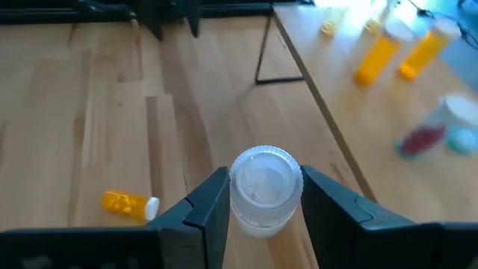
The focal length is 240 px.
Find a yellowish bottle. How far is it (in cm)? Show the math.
Position in the image: (445, 32)
Edge pixels: (420, 41), (435, 56)
Apparent span = sqrt((435 - 420)^2 + (56 - 41)^2) = 21 px
Actual span: about 2.2 cm
Depth = focal length * actual span / apparent span = 240 * 2.2 / 21 = 25.1 cm
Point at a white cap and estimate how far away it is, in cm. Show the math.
Position in the image: (151, 208)
Edge pixels: (147, 220), (155, 197)
Apparent span = sqrt((155 - 147)^2 + (220 - 197)^2) = 24 px
Actual span: about 2.8 cm
Depth = focal length * actual span / apparent span = 240 * 2.8 / 24 = 28.0 cm
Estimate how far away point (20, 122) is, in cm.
34.6
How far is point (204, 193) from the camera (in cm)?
7.6
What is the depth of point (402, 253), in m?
0.046
